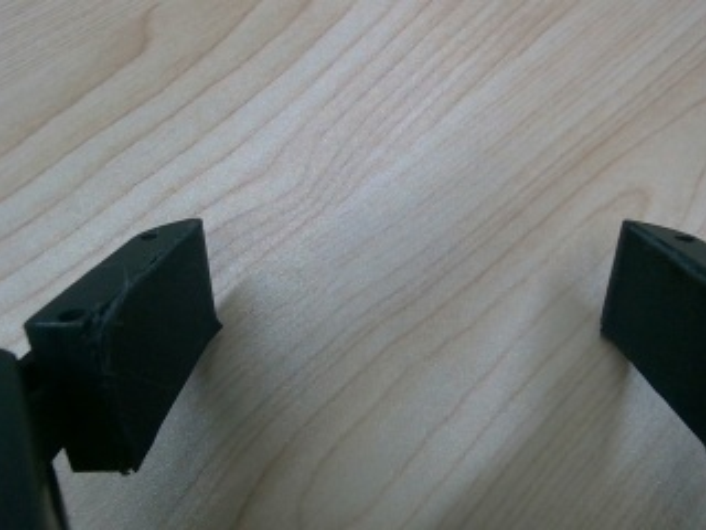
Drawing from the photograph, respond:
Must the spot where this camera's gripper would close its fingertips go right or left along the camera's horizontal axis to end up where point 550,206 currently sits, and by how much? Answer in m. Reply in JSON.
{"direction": "right", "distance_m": 0.036}

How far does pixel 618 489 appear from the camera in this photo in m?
0.089

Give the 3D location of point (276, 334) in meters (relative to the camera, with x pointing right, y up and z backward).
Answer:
(-0.016, -0.015, -0.103)

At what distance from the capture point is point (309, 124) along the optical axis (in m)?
0.123

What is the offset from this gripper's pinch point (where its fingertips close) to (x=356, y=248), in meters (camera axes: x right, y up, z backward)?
(-0.010, -0.001, -0.003)

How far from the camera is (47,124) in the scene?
12.5cm

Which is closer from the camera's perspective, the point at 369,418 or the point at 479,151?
the point at 369,418

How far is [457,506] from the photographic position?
8.9cm

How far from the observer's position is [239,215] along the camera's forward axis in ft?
0.374

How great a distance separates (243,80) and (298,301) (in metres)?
0.064

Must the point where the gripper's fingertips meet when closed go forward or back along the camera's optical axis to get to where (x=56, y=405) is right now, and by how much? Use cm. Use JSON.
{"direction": "back", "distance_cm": 4.1}

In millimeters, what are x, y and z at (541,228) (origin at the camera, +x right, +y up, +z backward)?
(44, 9, -110)

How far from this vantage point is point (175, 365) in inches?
3.27

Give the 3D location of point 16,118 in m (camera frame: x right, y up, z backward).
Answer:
(-0.086, 0.037, -0.126)

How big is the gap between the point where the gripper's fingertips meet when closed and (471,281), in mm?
18

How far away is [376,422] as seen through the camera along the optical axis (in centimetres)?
9.5

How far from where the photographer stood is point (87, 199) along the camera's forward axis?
4.60 inches

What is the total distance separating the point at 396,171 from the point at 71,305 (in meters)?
0.076

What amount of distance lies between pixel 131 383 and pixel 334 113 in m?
0.082

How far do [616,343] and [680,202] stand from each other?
0.139ft

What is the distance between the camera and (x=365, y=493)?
9.1 centimetres

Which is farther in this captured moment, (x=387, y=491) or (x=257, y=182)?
(x=257, y=182)

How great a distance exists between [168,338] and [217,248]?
0.035m

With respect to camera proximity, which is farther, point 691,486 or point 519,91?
point 519,91

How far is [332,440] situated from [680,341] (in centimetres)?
6.4
